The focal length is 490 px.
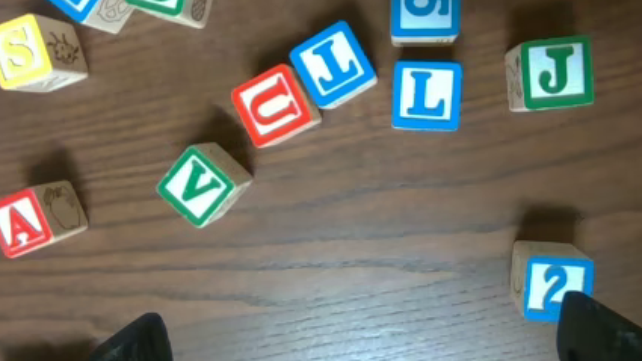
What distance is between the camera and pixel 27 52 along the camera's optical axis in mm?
244

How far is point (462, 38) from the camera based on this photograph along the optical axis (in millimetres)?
239

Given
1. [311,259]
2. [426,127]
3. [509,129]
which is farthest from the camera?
[311,259]

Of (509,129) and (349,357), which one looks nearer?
(509,129)

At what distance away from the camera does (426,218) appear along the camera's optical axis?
0.827 feet

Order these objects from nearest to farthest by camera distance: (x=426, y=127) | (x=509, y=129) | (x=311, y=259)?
(x=426, y=127) < (x=509, y=129) < (x=311, y=259)

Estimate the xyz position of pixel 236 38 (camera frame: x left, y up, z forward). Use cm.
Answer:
(4.4, 7.4, 25.7)

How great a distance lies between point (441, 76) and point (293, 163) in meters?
0.090

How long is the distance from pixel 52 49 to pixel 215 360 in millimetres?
184

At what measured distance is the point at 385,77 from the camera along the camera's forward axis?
247 mm

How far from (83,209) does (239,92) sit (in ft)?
0.403

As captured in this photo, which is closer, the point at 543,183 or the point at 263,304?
the point at 543,183

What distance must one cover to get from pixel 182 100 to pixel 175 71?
0.016 meters

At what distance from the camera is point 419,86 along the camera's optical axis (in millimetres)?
216

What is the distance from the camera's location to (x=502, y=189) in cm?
24.4

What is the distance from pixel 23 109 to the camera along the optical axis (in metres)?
0.282

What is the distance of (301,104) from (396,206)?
7.4 centimetres

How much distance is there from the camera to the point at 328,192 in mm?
259

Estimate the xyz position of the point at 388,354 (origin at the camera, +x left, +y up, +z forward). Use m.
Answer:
(-0.037, -0.093, 0.264)

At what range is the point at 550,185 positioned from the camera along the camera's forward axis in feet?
0.787

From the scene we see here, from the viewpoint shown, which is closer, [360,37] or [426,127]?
[426,127]

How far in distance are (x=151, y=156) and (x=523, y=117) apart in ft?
0.646

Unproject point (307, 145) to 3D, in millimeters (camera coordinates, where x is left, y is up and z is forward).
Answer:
(7, 18, 258)
